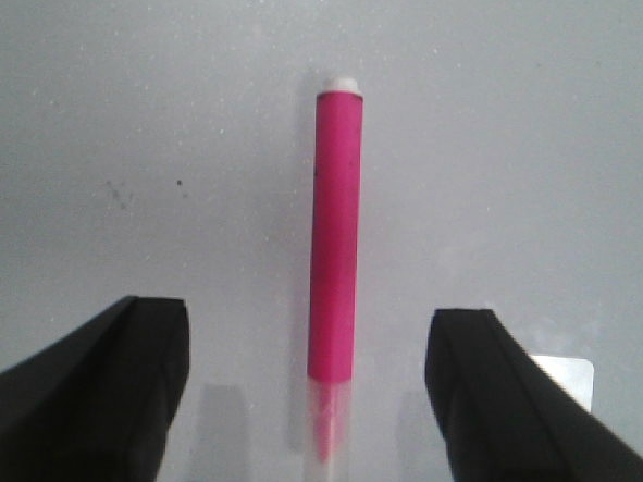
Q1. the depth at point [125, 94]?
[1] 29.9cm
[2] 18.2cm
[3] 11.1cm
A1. [2] 18.2cm

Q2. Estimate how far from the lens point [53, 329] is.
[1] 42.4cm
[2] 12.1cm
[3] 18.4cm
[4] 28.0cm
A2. [3] 18.4cm

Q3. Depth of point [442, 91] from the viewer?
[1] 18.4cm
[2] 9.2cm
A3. [1] 18.4cm

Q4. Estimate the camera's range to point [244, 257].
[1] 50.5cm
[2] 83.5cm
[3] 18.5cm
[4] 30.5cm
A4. [3] 18.5cm

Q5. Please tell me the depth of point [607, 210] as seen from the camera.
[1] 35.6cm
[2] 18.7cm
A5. [2] 18.7cm

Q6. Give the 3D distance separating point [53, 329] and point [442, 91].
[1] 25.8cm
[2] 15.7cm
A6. [2] 15.7cm

